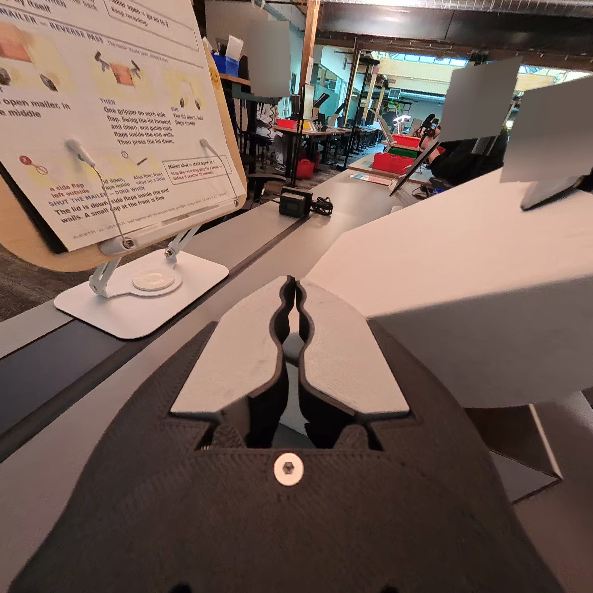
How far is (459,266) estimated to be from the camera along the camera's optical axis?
0.152 meters

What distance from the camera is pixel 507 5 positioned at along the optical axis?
3901 millimetres

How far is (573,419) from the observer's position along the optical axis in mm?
326

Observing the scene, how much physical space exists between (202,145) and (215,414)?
394 millimetres

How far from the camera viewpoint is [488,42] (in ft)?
14.727

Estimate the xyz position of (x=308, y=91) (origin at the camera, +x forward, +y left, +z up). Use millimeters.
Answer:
(2857, -137, 2353)

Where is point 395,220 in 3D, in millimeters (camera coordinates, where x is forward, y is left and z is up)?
(308, -123, 94)

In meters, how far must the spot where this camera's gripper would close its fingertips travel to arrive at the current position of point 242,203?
0.341

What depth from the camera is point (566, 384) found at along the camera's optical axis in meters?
0.122

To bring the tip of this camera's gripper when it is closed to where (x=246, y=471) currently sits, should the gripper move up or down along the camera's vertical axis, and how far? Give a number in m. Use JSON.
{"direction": "down", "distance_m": 0.044}

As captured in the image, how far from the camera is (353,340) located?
0.086 meters

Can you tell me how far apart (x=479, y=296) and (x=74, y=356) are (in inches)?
15.76

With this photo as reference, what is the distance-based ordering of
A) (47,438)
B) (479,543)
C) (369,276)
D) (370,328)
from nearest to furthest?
(479,543), (370,328), (369,276), (47,438)

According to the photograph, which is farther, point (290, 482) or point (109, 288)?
point (109, 288)

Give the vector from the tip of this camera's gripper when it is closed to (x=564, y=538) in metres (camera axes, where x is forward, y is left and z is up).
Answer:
(0.077, -0.238, -0.224)

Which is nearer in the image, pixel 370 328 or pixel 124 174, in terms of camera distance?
pixel 370 328

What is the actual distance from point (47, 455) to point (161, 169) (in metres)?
0.305

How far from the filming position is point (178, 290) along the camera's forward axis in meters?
0.416

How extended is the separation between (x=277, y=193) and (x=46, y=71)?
3.659 m

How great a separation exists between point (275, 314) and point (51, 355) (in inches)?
13.56

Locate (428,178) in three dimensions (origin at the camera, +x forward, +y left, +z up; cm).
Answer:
(196.7, -104.2, 93.4)

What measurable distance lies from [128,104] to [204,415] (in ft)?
1.114

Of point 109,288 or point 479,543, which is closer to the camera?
point 479,543

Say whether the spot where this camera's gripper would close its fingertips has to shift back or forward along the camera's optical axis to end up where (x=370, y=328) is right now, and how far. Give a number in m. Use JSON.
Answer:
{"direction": "back", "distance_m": 0.053}

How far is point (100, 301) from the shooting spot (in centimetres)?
36.9

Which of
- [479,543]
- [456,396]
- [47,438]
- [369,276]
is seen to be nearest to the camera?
[479,543]

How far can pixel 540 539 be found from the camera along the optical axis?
0.218 metres
